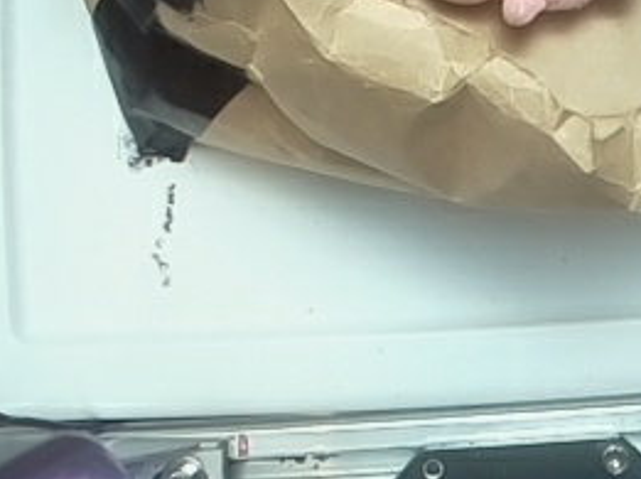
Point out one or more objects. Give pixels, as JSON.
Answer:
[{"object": "white lid", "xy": [492, 264]}]

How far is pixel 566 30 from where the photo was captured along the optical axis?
27.3 cm

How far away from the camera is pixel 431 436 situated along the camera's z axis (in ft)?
0.966

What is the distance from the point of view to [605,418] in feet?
0.934

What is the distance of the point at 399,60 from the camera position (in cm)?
18.7

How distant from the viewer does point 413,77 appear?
18.7 cm
